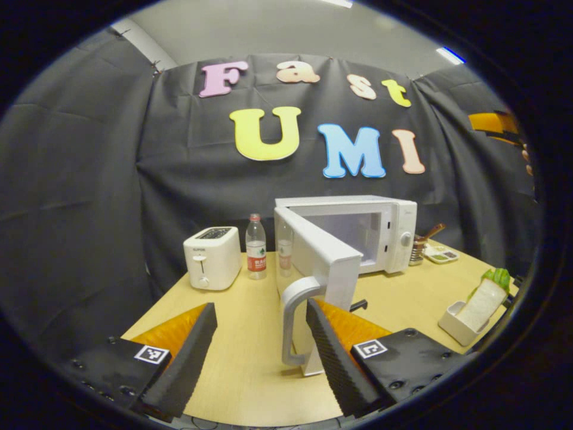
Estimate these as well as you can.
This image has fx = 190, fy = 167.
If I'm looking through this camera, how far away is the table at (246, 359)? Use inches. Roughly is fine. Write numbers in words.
Ten inches.
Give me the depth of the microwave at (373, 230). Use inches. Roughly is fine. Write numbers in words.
Twenty-two inches.
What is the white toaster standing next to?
It is next to a clear plastic bottle with a red cap.
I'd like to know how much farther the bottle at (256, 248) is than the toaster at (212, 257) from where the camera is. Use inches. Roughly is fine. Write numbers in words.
Four inches.
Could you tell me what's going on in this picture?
A two-fingered gripper is at the handle of an open white microwave door on a light wooden table, with other kitchen items around it and a black curtain behind.
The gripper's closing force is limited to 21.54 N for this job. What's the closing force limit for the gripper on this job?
21.54 N
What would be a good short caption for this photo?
Gripper at an open microwave door
